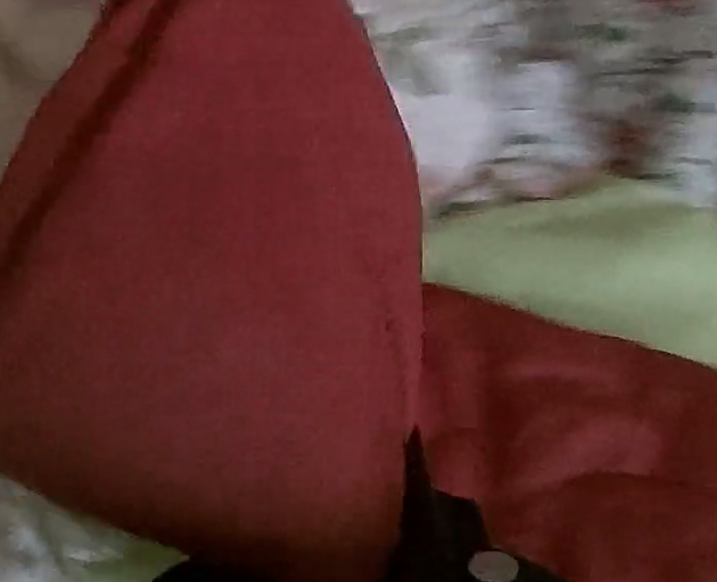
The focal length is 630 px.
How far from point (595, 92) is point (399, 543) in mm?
330

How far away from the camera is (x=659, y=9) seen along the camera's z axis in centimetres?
30.3

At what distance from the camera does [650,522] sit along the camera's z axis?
182 mm

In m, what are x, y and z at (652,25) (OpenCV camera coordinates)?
(0.167, -0.150, 0.310)

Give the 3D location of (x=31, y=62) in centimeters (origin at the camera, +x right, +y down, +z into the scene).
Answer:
(-9.5, -6.6, 15.8)

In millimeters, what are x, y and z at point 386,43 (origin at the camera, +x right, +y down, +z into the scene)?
(12, -106, 258)

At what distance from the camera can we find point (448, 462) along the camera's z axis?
0.634ft

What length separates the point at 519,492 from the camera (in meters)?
0.19

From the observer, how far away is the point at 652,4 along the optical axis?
0.995 ft

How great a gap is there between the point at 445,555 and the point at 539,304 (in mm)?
210

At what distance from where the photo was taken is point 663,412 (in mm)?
207

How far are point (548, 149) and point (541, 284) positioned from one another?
102mm

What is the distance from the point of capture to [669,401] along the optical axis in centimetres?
21.0

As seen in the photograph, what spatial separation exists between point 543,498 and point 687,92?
0.849ft

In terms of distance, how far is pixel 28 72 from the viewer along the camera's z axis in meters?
0.16

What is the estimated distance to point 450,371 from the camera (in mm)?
212

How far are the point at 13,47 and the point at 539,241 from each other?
24.1 cm

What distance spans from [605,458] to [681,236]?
17.6 cm
